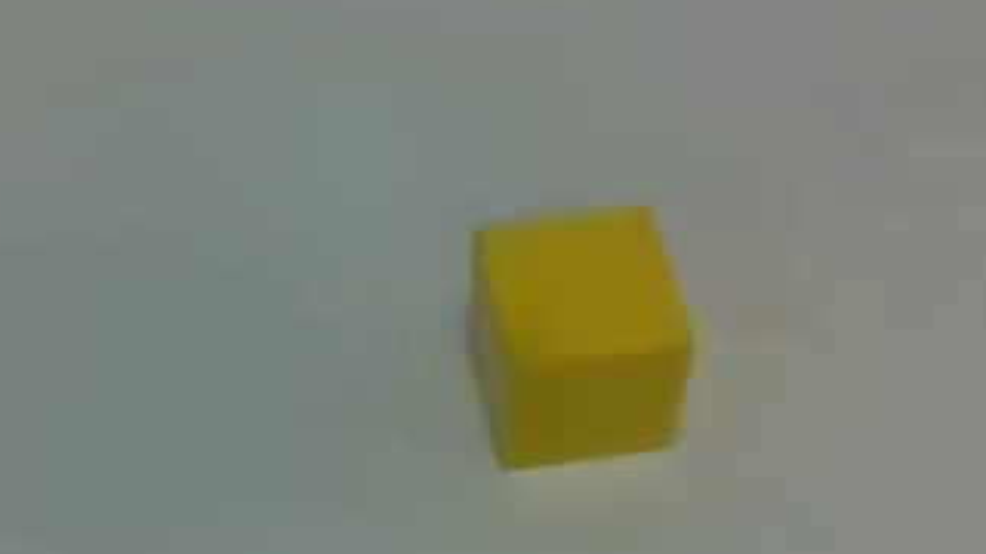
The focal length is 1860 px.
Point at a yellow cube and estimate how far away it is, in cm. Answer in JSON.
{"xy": [577, 303], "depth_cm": 39.8}
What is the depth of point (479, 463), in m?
0.422
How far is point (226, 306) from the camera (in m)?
0.447
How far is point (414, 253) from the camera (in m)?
0.457
